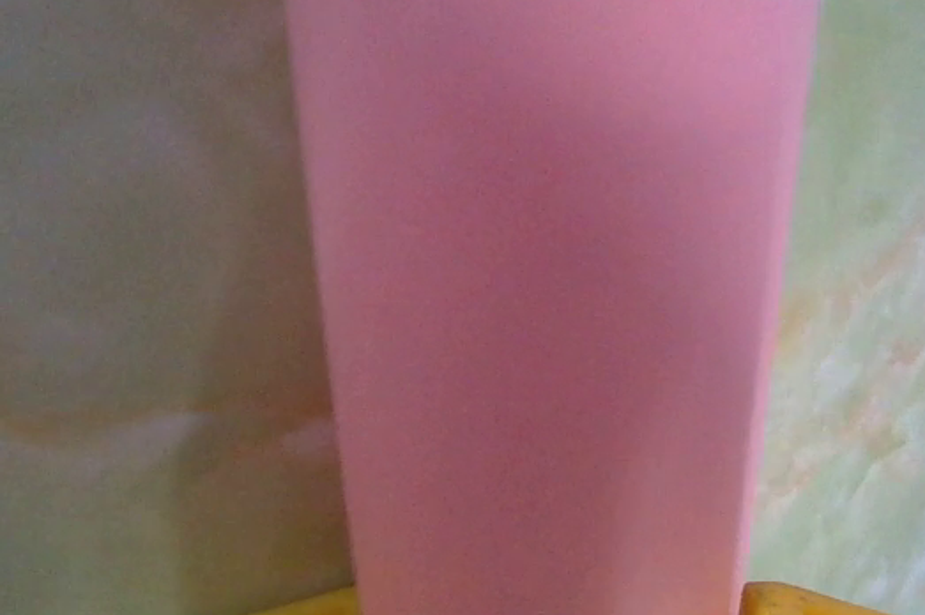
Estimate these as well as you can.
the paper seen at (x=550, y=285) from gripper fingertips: 4.8cm
